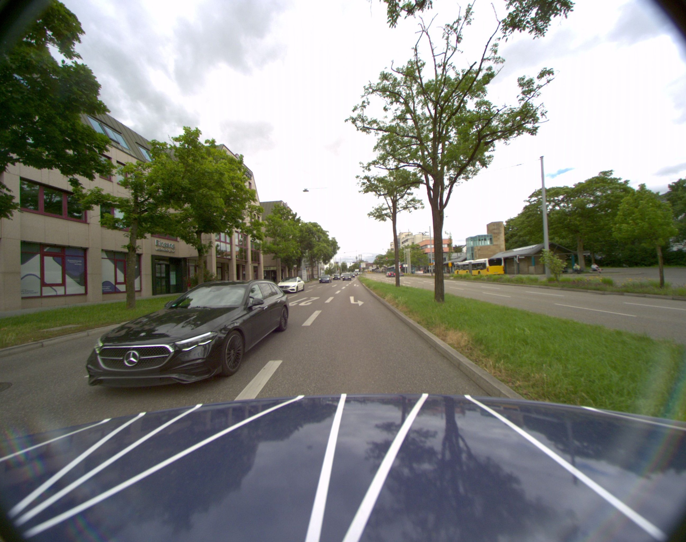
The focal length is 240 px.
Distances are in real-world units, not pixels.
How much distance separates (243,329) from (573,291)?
21129 millimetres

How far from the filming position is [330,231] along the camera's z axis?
61.9 metres

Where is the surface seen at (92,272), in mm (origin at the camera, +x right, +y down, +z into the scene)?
(-16095, -97, 15397)

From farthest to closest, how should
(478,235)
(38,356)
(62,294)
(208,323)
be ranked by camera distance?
(478,235)
(62,294)
(38,356)
(208,323)

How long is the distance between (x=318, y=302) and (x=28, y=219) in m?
15.8

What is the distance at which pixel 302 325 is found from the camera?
26.5ft

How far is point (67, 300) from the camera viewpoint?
14.3 metres

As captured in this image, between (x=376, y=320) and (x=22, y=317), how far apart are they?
15.0m

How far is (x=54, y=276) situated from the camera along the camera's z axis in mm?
13822

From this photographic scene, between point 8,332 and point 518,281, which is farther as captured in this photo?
point 518,281

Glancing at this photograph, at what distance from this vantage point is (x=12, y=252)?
11.9 m

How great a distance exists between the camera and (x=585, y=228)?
2982cm

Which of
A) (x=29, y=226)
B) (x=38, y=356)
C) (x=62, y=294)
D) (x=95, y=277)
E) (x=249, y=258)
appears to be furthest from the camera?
(x=249, y=258)

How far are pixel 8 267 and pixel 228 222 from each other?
1033 centimetres

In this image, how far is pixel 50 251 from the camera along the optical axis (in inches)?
539

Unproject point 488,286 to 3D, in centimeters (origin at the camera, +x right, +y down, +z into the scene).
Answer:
(1403, 121, 2339)

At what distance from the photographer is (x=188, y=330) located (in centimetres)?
360

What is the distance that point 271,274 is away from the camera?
4543 centimetres

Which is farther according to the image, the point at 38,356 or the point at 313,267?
the point at 313,267

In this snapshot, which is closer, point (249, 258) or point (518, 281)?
point (518, 281)

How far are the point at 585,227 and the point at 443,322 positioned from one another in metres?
36.9

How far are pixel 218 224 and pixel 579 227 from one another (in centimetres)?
4259

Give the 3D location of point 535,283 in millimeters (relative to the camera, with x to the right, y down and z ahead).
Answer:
(16645, 820, 21012)
